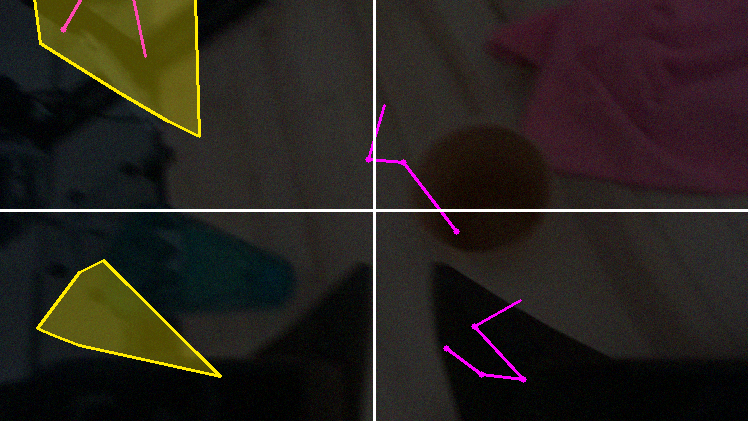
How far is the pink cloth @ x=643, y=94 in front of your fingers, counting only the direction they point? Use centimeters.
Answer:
About 22.1 cm.
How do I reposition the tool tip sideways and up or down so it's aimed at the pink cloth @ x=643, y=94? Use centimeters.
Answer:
Right: 20.8 cm, up: 4.1 cm.
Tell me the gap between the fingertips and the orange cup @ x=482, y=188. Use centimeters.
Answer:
About 22.7 cm.
